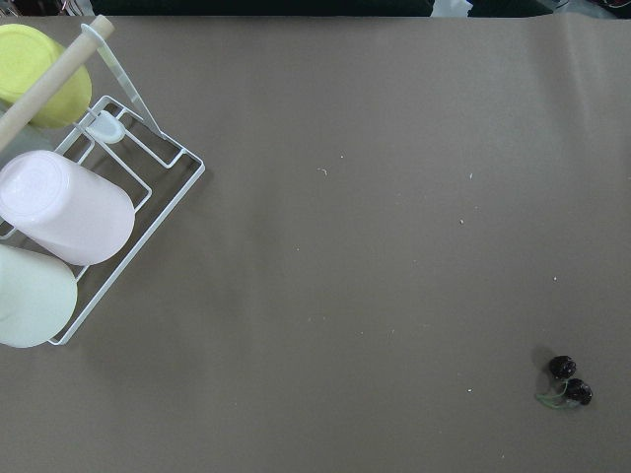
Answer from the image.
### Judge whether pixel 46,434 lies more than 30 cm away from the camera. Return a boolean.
True

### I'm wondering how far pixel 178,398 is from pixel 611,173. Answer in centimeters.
About 53.2 cm

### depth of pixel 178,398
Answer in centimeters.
About 43.9 cm

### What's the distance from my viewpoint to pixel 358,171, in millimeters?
About 503 mm

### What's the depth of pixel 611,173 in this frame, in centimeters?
About 52.8 cm

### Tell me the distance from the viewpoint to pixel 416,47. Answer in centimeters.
About 54.2 cm

